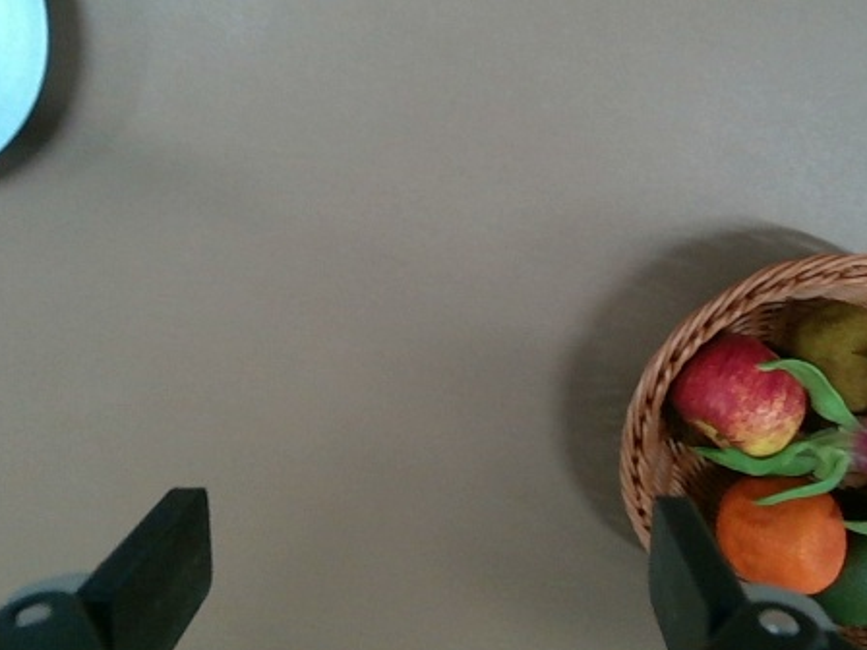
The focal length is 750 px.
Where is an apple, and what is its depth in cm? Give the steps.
Position in the image: (749, 409)
Edge pixels: (697, 354), (787, 444)
Apparent span = √((787 − 697)² + (444 − 354)²) = 127 px
Physical span ≈ 7.0 cm
Distance = focal length × physical span / apparent span = 750 × 7.0 / 127 = 41.3 cm
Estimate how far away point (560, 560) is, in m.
0.529
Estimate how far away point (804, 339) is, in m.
0.453
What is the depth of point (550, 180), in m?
0.471
